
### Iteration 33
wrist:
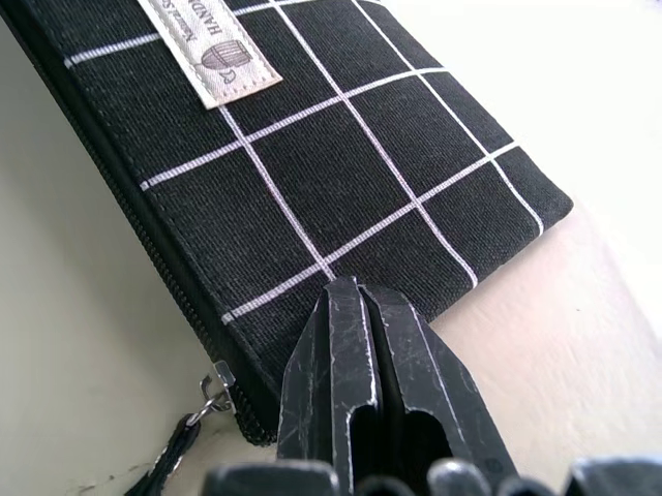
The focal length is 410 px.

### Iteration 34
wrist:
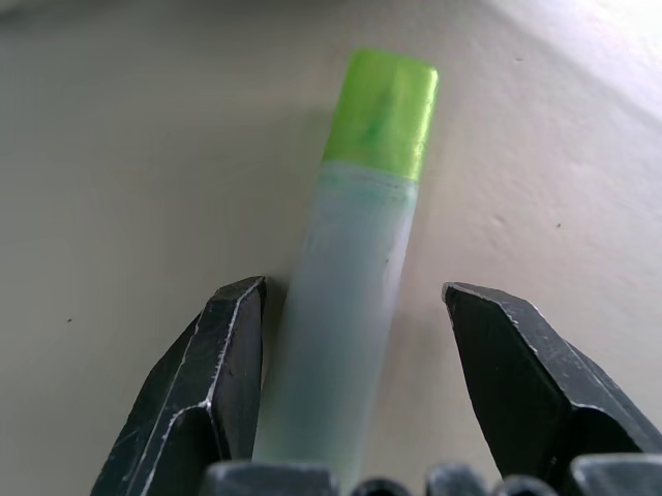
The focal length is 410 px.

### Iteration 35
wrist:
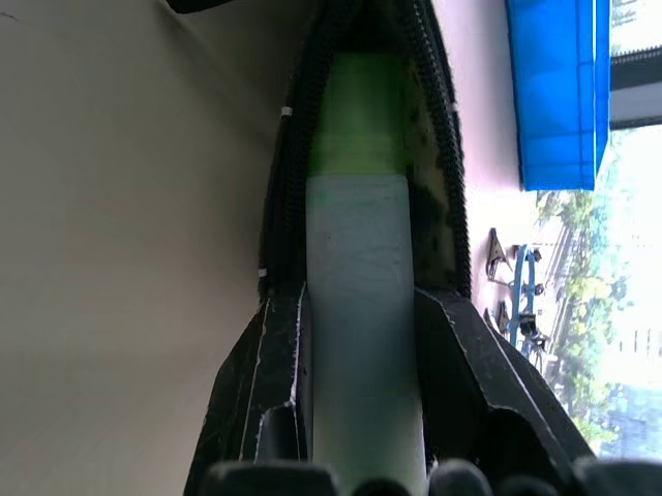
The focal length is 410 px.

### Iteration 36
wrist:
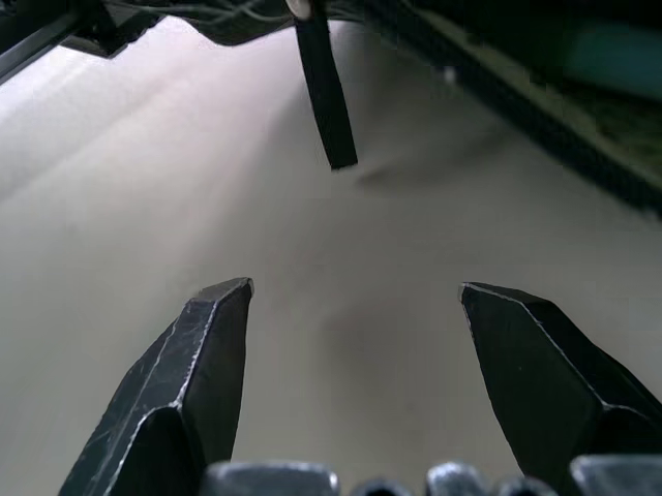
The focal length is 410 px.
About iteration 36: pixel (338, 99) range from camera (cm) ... 11.7
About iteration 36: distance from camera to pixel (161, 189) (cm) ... 17.0
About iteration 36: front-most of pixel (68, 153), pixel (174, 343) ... pixel (174, 343)
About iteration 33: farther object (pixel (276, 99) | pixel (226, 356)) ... pixel (276, 99)
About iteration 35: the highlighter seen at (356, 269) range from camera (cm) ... 8.3
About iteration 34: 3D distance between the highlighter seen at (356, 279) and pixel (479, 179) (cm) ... 5.3
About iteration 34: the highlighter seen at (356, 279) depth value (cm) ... 9.2
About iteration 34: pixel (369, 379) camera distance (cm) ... 9.3
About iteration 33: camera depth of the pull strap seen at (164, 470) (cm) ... 10.0
